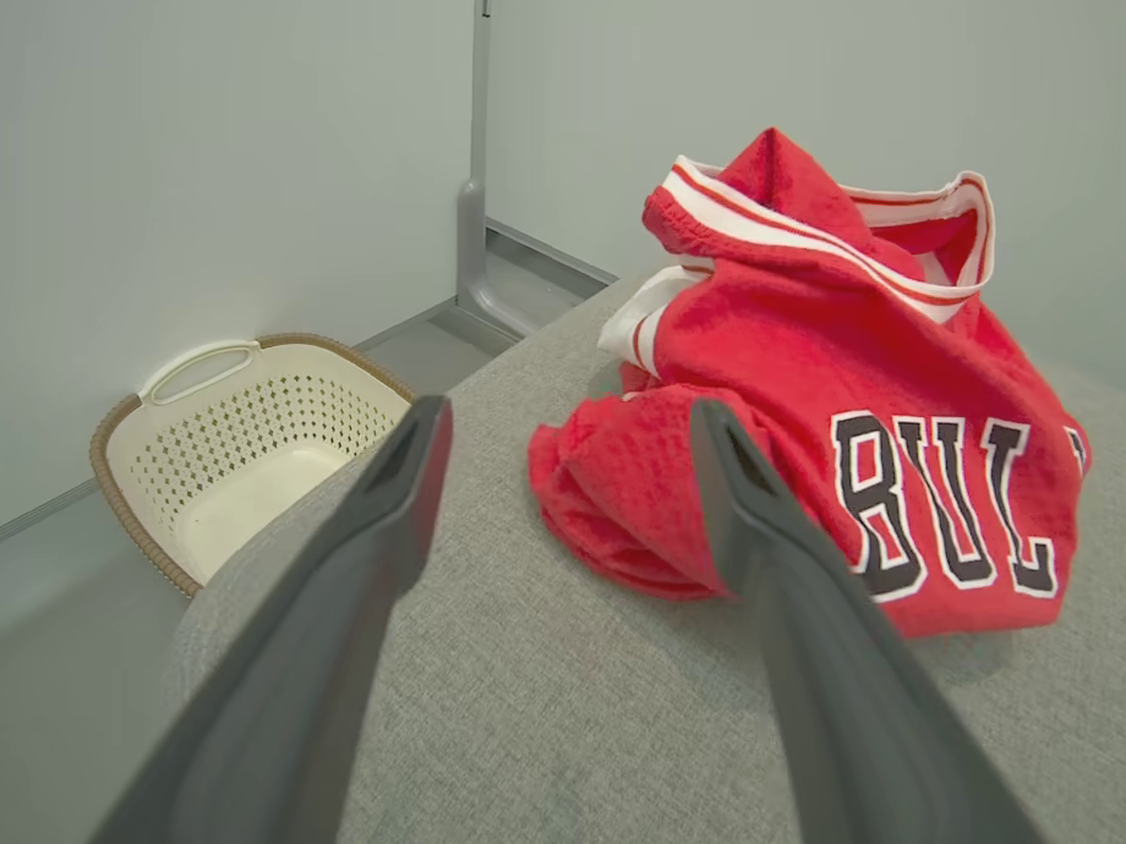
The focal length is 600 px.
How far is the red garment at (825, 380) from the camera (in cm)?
21.9
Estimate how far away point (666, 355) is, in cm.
21.3
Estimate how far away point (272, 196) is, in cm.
54.6
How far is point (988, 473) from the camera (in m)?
0.20
